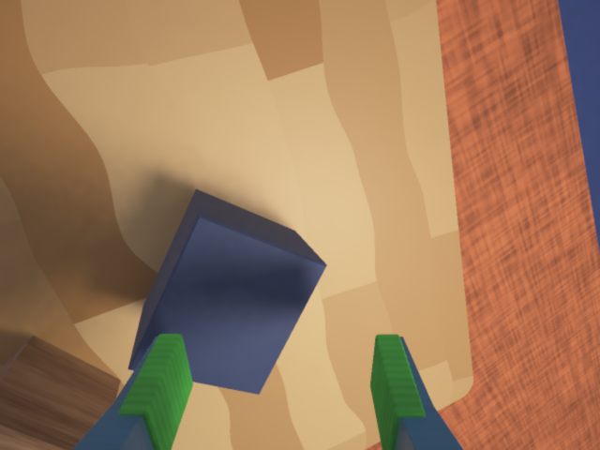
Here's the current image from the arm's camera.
claw alignment to the block at x=51, y=397 (inches; positive means right and up): (-4.3, -1.7)
fingertips to the box at x=229, y=293 (inches; use signs: + is right and up and forward): (-0.9, 0.3, 1.1)
end-effector offset to pixel x=313, y=226 (inches; use signs: + is right and up and forward): (0.5, 0.2, 3.8)
fingertip centering move for pixel x=277, y=138 (inches; positive means right and up): (-0.3, 2.3)
Aim at pixel x=4, y=214 image vertical direction: up
TCP approach distance the block at x=51, y=397 (inches): 0.6
pixel x=4, y=214 offset from gripper (L/R) (inches; use signs: + is right): -5.2
